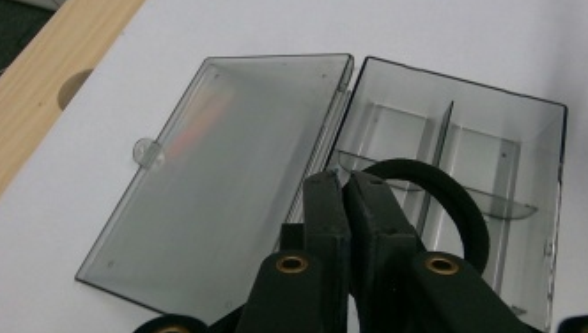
Estimate the camera's range to the surface at (397, 43). Report lengths in inches. Answer: The camera is 12 in from the surface at (397, 43).
How much more depth does the surface at (241, 117) have than the open compartment box located at (553, 144), in inches? Answer: The surface at (241, 117) sits 3 in further back.
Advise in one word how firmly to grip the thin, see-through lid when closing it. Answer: Gently
What is the distance between the camera and the surface at (263, 176), in inches? Answer: That's 10 in.
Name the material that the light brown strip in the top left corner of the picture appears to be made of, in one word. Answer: Wood
Estimate the distance between the camera and the surface at (229, 188). Report lengths in inches. Answer: It's roughly 10 in from the lens.
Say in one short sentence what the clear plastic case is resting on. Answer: The clear plastic case is resting on a white surface.
